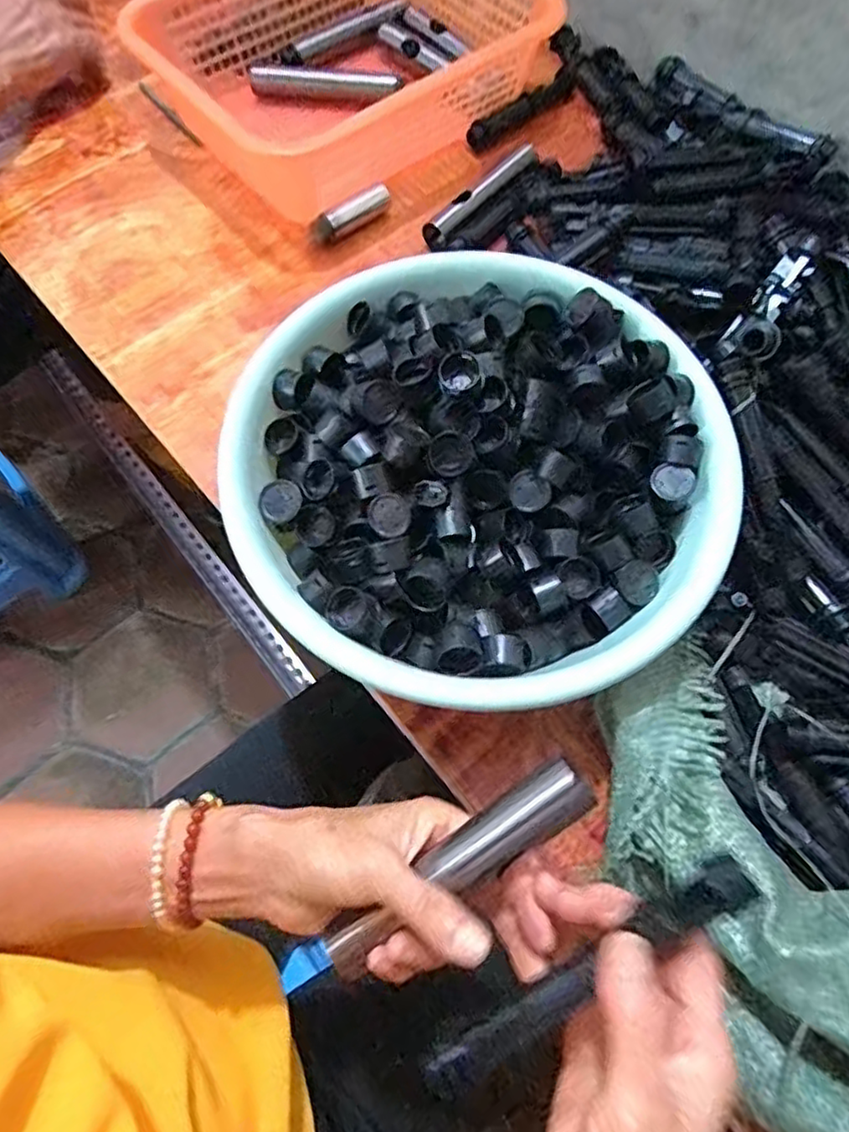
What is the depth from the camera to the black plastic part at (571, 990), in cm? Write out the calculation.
Edge pixels: (425, 1083), (744, 872)
Physical size across the line of sight ≈ 14.7 cm
Size in pixels = √((744 - 425)² + (1083 - 872)²) = 382 px
Focal length ≈ 670 px
Distance from the camera = focal length × physical size / size in pixels = 670 × 14.7 / 382 = 25.8 cm
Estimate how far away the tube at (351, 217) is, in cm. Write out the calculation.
Edge pixels: (313, 237), (390, 193)
Physical size across the line of sight ≈ 7.7 cm
Size in pixels = √((390 - 313)² + (237 - 193)²) = 89 px
Distance from the camera = focal length × physical size / size in pixels = 670 × 7.7 / 89 = 58.0 cm
